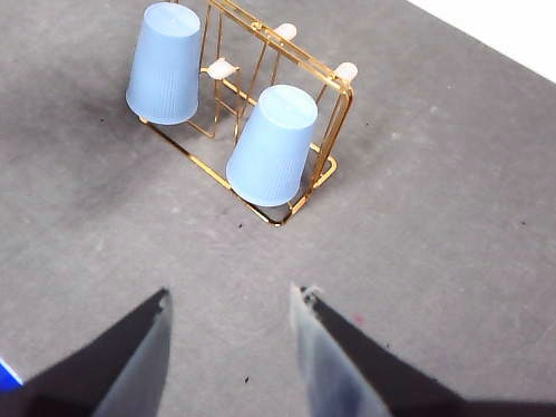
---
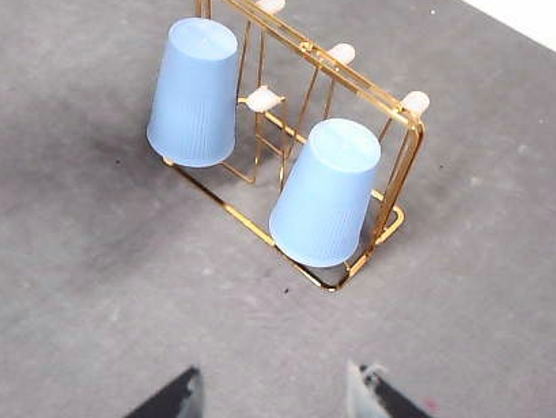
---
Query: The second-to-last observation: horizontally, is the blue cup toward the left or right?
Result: left
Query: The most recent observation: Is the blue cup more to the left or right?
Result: left
